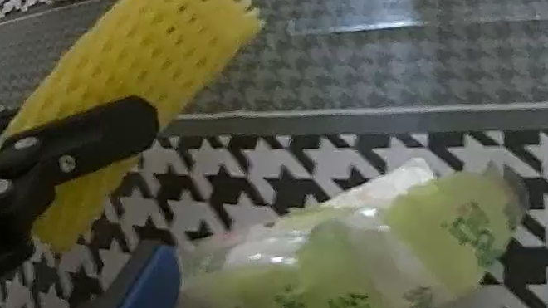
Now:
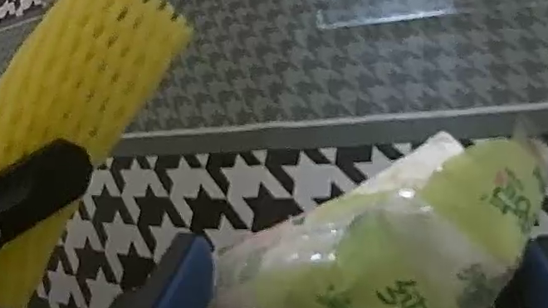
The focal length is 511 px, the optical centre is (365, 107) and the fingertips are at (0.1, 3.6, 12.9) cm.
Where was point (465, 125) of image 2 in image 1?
[406, 122]
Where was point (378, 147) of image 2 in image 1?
[326, 136]
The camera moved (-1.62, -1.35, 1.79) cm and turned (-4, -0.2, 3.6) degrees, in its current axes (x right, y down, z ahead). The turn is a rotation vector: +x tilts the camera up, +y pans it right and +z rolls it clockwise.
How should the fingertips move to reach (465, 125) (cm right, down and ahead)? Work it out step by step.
Match in image 1: (406, 122)
Lens distortion: small
Without the rotation = (406, 122) rotated by (4, 0.2, -3.6) degrees = (408, 84)
Disparity in x = 408 - 465 = -57 px
Pixels from centre = 408 - 365 = 43 px
Depth = (focal length * move right - pixels from centre * move ahead) / disparity = (511 * (-1.62) - 43 * 1.79) / (-57) = (-827.82 - 76.97) / (-57) = -904.79 / (-57) = 15.9 cm
Right of the camera = (x - centre x) * depth / focal length = (465 - 365) * 15.9 / 511 = 3.1 cm
Down from the camera = (y - centre y) * depth / focal length = (125 - 107) * 15.9 / 511 = 0.6 cm
From the fingertips = (right, down, depth) - fingertips = (3.1, 0.6, 15.9) - (0.1, 3.6, 12.9) = (3.0, -3.0, 3.0) cm
Between the fingers? no
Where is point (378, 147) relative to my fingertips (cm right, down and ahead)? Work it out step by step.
Match in image 1: (326, 136)
Lens distortion: small
Without the rotation = (326, 136) rotated by (4, 0.2, -3.6) degrees = (329, 103)
Disparity in x = 329 - 378 = -49 px
Pixels from centre = 329 - 365 = -36 px
Depth = (focal length * move right - pixels from centre * move ahead) / disparity = (511 * (-1.62) - (-36) * 1.79) / (-49) = (-827.82 - (-64.44)) / (-49) = -763.38 / (-49) = 15.6 cm
Right of the camera = (x - centre x) * depth / focal length = (378 - 365) * 15.6 / 511 = 0.4 cm
Down from the camera = (y - centre y) * depth / focal length = (147 - 107) * 15.6 / 511 = 1.2 cm
From the fingertips = (right, down, depth) - fingertips = (0.4, 1.2, 15.6) - (0.1, 3.6, 12.9) = (0.3, -2.4, 2.7) cm
Between the fingers? no
